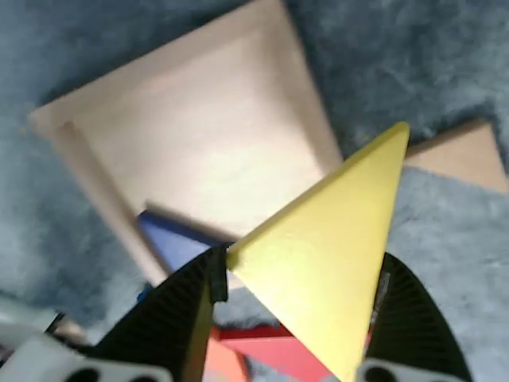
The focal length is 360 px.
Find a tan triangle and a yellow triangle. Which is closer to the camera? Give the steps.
Tan triangle: pixel (465, 155), depth ≈ 14.0 cm
Yellow triangle: pixel (326, 239), depth ≈ 11.0 cm
Comparison: 11.0 < 14.0
Closer: yellow triangle
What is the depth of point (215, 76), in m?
0.14
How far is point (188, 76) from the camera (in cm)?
14.6
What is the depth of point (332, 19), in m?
0.13
